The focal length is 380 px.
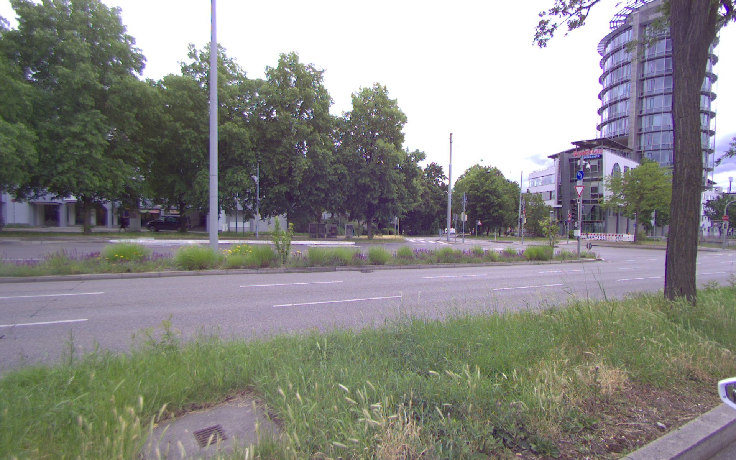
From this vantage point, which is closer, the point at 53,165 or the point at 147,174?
the point at 53,165

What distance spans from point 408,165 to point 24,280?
2990 cm

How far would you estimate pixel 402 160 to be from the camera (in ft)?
116

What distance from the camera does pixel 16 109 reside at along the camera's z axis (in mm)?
21224

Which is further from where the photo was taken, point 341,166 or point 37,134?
point 341,166

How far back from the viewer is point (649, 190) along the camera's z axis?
46948 millimetres

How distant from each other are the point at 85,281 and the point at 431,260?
492 inches

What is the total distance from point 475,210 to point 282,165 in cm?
3926

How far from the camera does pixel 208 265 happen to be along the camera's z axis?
507 inches

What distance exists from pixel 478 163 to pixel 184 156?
5941 cm

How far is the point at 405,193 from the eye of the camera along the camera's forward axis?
37426mm

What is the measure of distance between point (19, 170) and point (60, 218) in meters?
30.5

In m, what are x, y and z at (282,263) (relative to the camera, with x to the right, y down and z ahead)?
(-3.36, 1.13, 14.36)

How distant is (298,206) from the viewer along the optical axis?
34366 millimetres

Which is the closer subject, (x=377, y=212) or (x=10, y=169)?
(x=10, y=169)

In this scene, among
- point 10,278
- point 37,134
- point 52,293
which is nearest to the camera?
point 52,293

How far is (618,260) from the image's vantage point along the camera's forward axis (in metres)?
22.1

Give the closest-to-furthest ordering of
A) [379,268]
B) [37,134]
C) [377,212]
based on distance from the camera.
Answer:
[379,268], [37,134], [377,212]

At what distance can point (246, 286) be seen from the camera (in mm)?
9517

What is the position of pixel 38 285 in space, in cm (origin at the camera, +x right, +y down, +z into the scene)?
(-808, 123, 919)

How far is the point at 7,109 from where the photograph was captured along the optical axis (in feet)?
66.5

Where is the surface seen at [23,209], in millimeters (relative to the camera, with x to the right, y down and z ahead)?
(-41136, -2671, 44715)

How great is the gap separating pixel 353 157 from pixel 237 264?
22.4 metres
